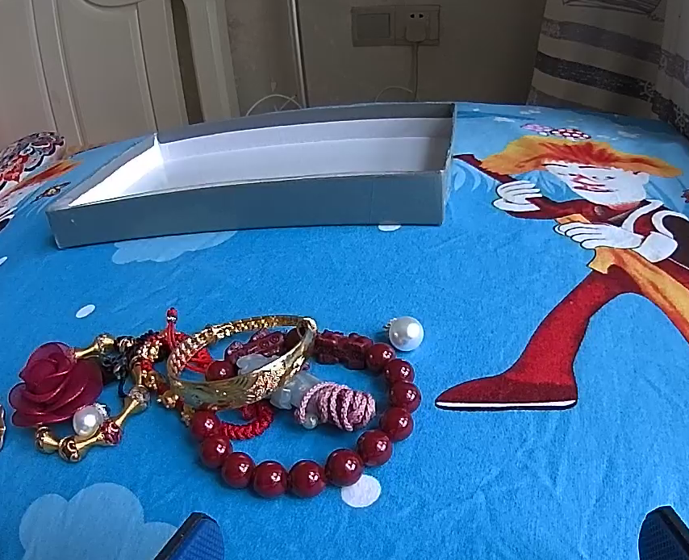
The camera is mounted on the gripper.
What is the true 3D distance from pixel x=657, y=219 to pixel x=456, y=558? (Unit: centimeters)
25.7
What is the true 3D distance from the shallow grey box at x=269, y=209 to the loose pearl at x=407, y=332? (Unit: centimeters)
13.8
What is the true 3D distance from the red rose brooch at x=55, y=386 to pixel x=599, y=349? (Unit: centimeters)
22.7
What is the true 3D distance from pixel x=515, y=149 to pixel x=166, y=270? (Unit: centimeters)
27.8
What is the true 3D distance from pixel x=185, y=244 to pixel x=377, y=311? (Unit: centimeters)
15.1
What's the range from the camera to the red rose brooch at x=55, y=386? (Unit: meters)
0.179
